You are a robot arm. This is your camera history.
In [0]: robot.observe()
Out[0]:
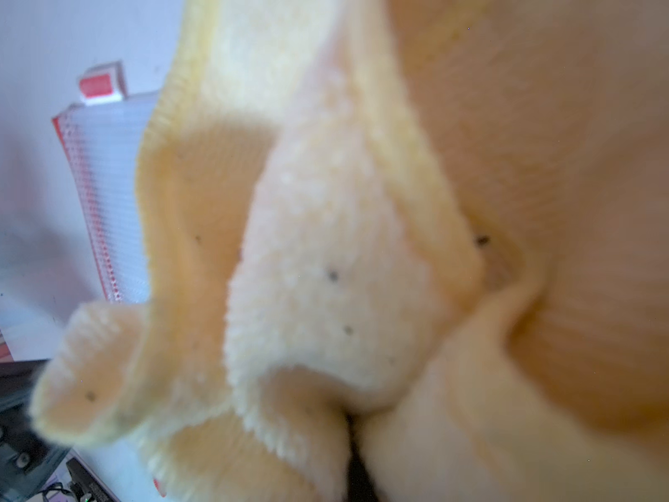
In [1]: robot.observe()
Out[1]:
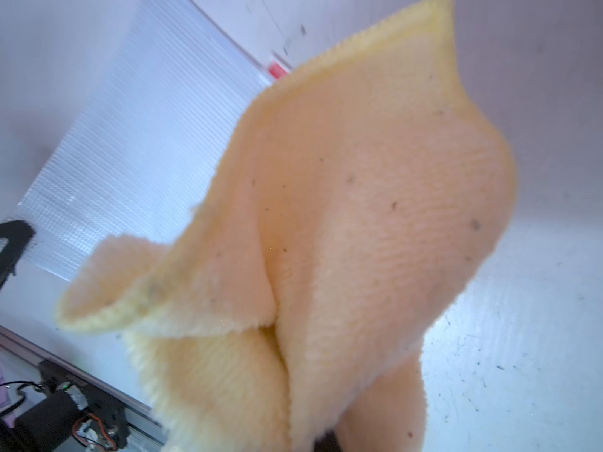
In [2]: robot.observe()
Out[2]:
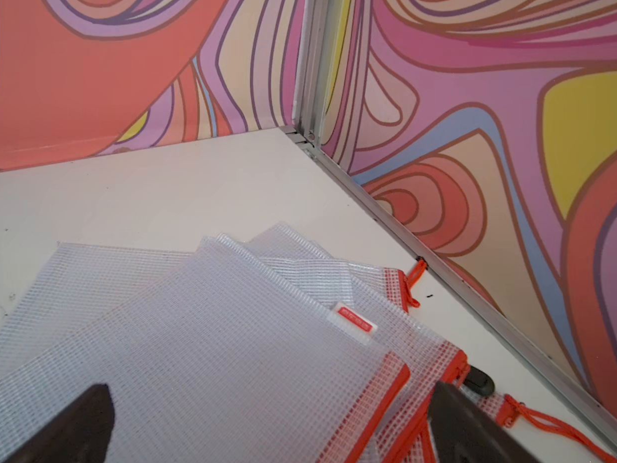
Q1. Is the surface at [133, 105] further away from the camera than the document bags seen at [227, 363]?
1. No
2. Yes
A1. 2

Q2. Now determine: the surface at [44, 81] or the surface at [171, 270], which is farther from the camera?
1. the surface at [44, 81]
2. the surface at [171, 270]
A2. 1

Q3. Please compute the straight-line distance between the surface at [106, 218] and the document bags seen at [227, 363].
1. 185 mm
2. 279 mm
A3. 1

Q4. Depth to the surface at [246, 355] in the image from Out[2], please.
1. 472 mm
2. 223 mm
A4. 2

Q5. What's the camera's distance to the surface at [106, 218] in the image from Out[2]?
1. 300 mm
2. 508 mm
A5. 1

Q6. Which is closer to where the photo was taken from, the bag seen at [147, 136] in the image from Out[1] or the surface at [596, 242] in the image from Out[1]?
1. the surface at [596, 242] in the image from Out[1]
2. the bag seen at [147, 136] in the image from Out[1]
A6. 1

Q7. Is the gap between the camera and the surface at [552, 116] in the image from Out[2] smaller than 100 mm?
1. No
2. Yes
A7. 1

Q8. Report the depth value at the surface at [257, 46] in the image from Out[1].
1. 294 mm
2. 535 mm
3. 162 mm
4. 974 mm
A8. 3

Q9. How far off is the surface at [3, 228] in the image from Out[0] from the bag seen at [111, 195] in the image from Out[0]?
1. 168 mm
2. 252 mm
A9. 2

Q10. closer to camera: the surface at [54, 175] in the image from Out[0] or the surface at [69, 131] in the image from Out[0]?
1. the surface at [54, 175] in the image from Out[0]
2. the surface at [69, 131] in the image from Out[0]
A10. 2

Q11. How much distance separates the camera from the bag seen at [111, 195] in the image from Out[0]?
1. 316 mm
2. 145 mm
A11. 2

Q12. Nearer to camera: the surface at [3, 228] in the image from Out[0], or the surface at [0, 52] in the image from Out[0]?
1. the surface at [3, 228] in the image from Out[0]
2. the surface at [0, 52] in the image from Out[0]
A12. 2

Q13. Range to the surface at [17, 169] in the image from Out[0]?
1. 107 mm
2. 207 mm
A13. 2

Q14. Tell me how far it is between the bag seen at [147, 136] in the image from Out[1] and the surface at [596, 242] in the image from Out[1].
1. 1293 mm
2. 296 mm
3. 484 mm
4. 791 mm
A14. 2

